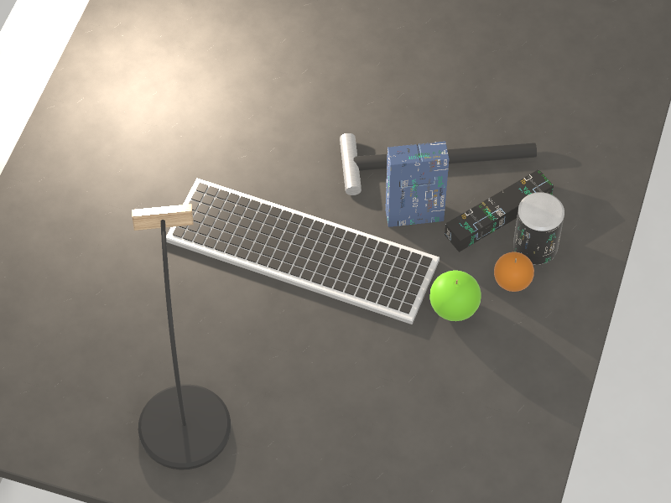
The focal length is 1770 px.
i need the depth for the can seen at (538, 227)
(in centimetres) Roughly is fine. Write numbers in words. Answer: two hundred eighty-one centimetres
i need the depth for the box seen at (494, 211)
(in centimetres) Roughly is fine. Write numbers in words. Answer: two hundred ninety-one centimetres
i need the depth for the hammer seen at (455, 157)
(in centimetres) Roughly is fine. Write numbers in words. Answer: two hundred ninety-nine centimetres
